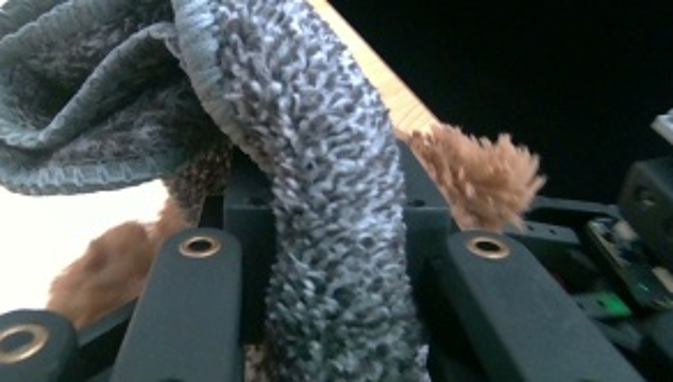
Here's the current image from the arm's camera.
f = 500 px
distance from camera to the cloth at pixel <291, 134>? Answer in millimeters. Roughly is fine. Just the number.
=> 80
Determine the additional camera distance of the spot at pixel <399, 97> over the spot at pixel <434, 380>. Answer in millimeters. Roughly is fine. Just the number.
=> 403
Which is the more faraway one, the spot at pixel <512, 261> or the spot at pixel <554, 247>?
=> spot at pixel <554, 247>
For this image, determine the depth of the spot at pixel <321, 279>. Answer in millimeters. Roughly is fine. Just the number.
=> 78
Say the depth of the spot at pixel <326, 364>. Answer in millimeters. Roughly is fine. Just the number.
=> 78
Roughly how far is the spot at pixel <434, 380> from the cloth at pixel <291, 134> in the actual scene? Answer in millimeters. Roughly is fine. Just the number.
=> 44
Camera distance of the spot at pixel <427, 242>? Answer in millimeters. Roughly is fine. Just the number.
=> 86
